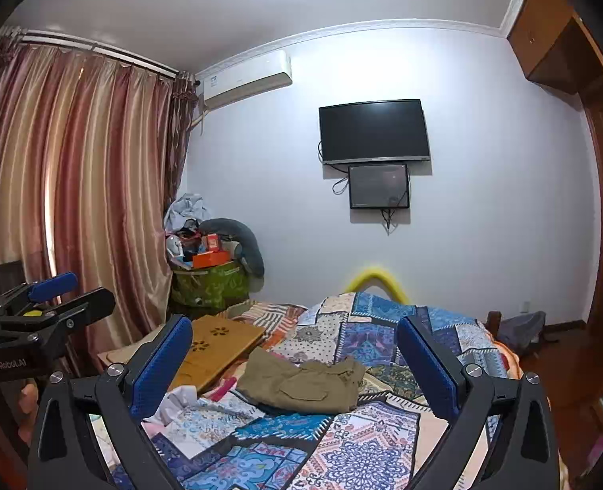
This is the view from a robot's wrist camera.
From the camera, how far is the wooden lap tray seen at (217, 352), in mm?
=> 750 mm
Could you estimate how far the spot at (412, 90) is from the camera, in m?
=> 1.331 m
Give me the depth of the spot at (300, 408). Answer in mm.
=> 424 mm
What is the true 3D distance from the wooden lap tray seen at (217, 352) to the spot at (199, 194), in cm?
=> 169.4 cm
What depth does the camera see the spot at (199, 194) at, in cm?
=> 207.6 cm
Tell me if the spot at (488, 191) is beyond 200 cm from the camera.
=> no
